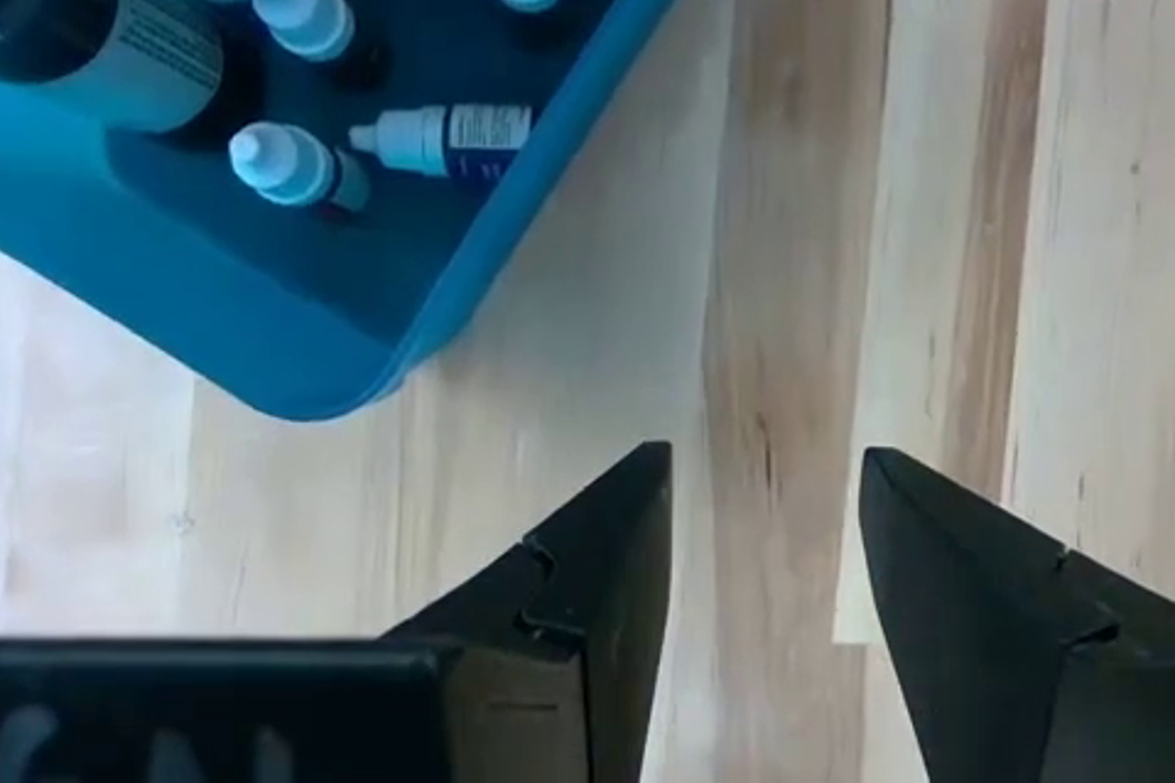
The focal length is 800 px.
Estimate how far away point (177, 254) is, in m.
0.198
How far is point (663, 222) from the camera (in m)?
0.217
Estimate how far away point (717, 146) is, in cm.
21.8
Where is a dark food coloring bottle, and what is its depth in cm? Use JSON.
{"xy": [47, 13], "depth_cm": 14.0}
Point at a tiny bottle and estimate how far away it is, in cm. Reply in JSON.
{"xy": [455, 143], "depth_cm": 19.5}
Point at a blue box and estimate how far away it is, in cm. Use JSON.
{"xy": [302, 305], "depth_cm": 20.9}
